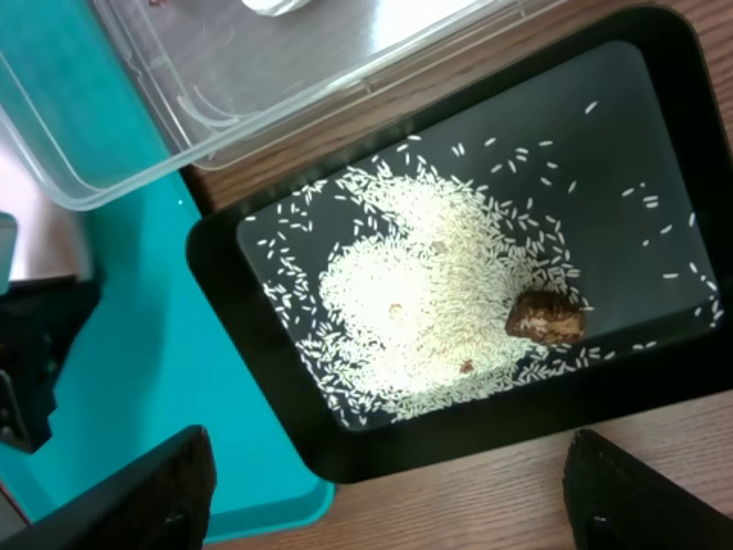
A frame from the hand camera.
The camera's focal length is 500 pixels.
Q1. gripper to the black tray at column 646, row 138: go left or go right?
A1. right

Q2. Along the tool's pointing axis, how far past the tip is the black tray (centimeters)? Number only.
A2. 18.2

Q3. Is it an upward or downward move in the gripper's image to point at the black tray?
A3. up

